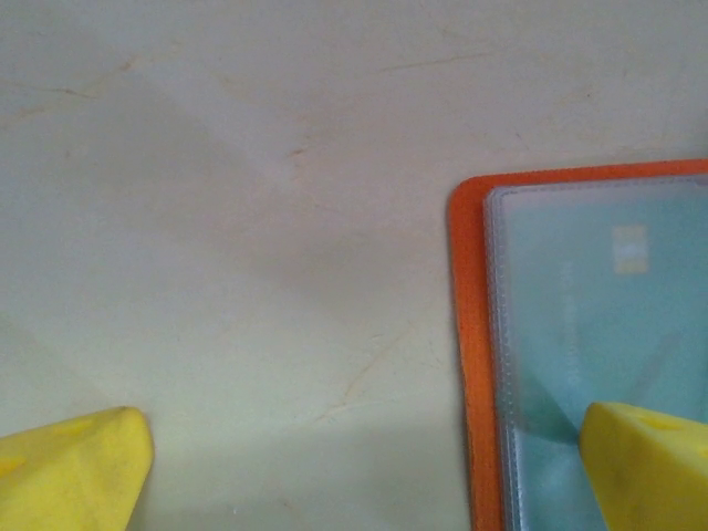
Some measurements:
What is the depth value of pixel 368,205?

0.099 metres.

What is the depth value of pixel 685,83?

0.106 metres.

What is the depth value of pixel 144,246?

0.095 metres.

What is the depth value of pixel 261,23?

0.098 metres.

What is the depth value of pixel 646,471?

0.073 metres.

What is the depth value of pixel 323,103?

0.099 metres.

